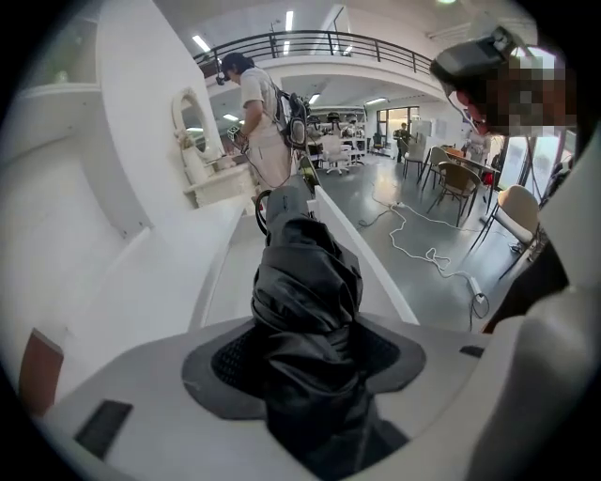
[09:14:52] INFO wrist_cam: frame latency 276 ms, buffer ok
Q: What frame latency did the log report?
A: 276 ms
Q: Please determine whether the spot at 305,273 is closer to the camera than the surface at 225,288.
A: yes
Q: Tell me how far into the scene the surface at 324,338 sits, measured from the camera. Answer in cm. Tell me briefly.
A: 7.6 centimetres from the camera.
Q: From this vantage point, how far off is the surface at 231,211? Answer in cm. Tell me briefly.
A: I'd say 30.8 centimetres.
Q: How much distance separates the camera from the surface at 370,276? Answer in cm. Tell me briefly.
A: 15.8 centimetres or so.
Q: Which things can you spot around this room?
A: People, chairs, a table, a white cable, shelves, a mirror, a balcony railing, ceiling lights, black fabric
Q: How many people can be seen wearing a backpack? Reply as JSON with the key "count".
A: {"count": 1}
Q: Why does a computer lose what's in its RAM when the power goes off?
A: Ordinary RAM is volatile, so it needs constant power to hold its data.
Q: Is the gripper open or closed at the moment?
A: I can't tell, because no open or closed jaws can be made out in this view.
